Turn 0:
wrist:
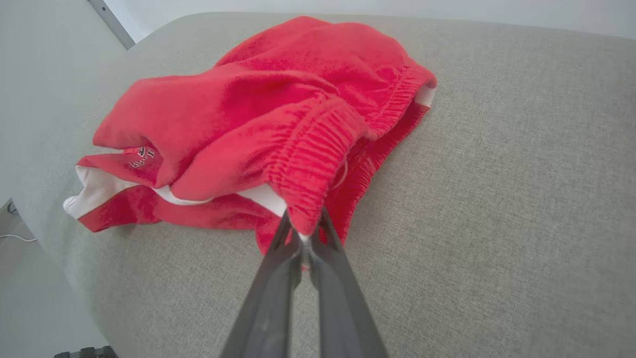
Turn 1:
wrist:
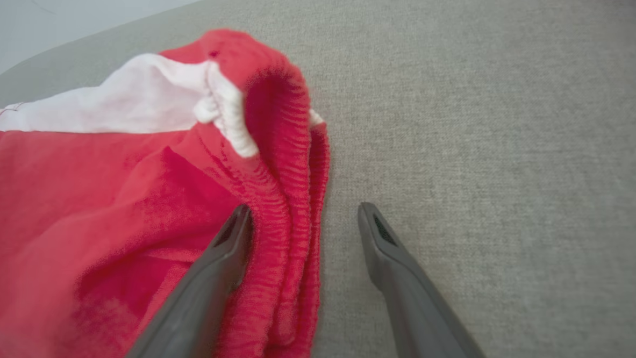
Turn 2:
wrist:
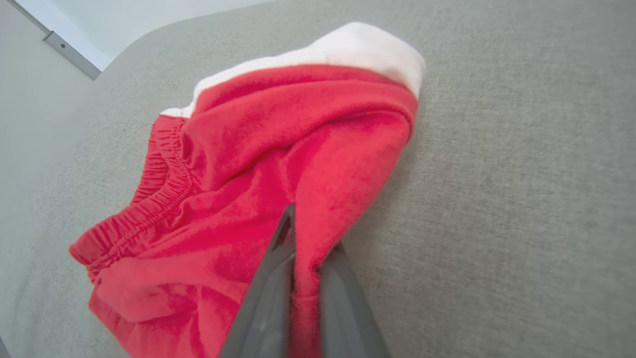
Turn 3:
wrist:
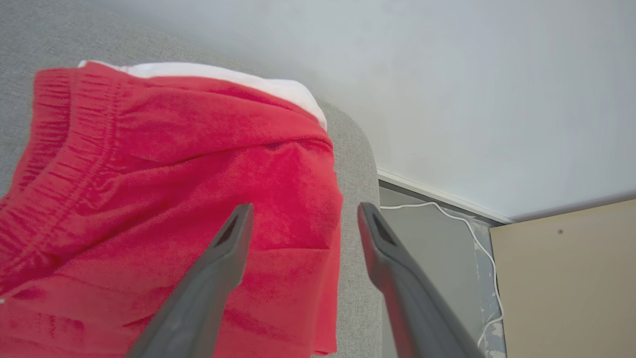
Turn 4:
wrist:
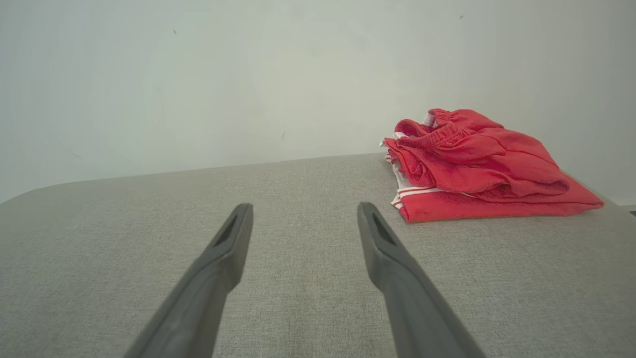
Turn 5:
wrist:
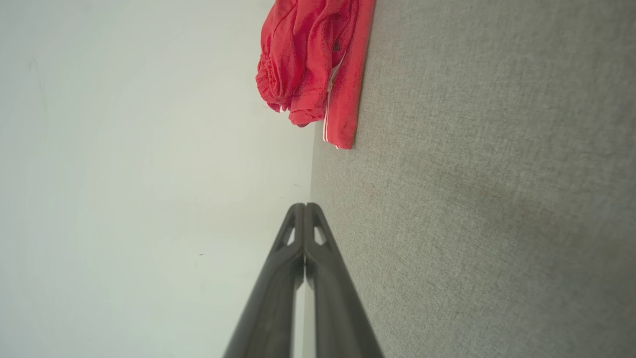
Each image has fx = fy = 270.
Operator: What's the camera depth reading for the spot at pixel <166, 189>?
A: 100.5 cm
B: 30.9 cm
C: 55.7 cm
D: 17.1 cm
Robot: C
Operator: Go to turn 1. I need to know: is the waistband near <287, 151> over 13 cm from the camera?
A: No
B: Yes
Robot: A
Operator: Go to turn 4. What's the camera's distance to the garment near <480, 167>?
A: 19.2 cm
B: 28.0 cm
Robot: B
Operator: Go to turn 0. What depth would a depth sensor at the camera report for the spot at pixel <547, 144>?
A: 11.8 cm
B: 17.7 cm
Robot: B
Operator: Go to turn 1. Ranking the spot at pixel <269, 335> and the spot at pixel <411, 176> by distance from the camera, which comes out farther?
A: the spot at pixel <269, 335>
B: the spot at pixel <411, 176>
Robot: B
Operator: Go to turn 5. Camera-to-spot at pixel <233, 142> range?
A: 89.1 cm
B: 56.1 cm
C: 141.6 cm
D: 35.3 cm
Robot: B
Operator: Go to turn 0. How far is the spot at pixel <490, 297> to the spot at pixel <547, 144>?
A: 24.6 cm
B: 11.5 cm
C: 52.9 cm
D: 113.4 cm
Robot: B
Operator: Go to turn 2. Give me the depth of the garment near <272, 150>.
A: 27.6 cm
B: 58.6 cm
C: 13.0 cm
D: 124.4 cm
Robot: C
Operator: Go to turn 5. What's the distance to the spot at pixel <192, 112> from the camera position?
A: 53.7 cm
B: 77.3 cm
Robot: A
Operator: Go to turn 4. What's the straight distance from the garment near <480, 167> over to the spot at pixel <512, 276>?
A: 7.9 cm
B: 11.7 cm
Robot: B
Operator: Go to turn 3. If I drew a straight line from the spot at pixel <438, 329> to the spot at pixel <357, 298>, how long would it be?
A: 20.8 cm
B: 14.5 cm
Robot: B
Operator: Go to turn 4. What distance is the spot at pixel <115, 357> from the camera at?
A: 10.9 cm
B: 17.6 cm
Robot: B
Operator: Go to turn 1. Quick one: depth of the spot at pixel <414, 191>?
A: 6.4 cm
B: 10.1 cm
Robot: B
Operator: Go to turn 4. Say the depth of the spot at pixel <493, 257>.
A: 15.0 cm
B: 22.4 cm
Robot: B
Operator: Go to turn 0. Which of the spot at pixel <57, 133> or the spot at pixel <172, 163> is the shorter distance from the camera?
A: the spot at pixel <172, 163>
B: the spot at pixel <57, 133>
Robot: A
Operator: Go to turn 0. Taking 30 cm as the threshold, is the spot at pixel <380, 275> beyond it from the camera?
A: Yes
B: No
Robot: B
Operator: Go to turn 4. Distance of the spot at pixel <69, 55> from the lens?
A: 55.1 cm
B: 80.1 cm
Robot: A
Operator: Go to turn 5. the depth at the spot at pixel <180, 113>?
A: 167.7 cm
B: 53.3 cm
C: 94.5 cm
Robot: B
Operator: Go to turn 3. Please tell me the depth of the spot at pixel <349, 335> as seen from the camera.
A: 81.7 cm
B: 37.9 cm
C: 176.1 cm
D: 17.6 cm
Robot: D
